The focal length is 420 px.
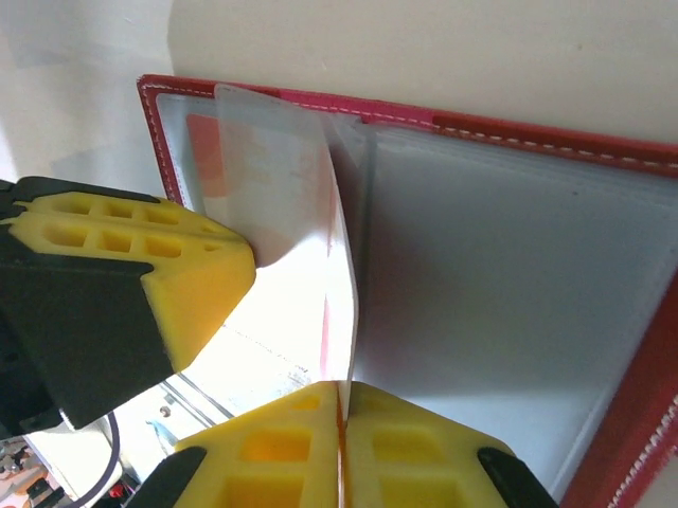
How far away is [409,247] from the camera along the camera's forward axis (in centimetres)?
9.9

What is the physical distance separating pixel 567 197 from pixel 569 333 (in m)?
0.029

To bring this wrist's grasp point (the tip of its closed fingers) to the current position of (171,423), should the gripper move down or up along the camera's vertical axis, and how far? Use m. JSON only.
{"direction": "down", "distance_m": 0.099}

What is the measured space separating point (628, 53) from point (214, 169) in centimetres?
11.0

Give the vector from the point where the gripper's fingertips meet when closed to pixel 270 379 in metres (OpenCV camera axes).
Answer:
(-0.031, 0.022, 0.091)

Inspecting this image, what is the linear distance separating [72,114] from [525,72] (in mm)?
196

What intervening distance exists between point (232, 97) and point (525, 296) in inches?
3.54

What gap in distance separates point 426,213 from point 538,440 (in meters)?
0.061

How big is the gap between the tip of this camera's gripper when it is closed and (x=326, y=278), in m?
0.039

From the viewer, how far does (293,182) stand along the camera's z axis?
0.113 metres

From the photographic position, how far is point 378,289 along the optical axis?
0.112m

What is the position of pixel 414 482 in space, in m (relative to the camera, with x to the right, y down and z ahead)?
(0.011, 0.032, 0.058)

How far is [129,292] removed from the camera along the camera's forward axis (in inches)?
4.08

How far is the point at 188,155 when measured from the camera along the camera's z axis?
0.140 meters

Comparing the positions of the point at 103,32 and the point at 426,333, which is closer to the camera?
the point at 426,333

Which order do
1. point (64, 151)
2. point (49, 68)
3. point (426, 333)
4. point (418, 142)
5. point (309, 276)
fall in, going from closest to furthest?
point (418, 142) < point (426, 333) < point (309, 276) < point (49, 68) < point (64, 151)

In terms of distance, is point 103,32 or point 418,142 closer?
point 418,142

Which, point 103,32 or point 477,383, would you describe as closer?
point 477,383

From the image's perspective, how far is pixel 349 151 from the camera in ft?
0.322

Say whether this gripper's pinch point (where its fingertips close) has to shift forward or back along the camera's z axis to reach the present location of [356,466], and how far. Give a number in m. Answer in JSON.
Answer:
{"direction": "back", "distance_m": 0.035}

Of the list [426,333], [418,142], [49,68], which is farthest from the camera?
[49,68]

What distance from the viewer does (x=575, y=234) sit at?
0.242ft

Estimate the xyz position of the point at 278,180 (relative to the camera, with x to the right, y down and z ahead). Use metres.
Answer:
(-0.016, -0.021, 0.116)

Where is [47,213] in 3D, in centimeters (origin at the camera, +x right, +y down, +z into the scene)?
(-8.1, -1.1, 11.6)

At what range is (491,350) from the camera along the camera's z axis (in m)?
0.097

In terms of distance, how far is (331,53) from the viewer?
0.092 m

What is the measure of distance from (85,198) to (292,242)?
6.8cm
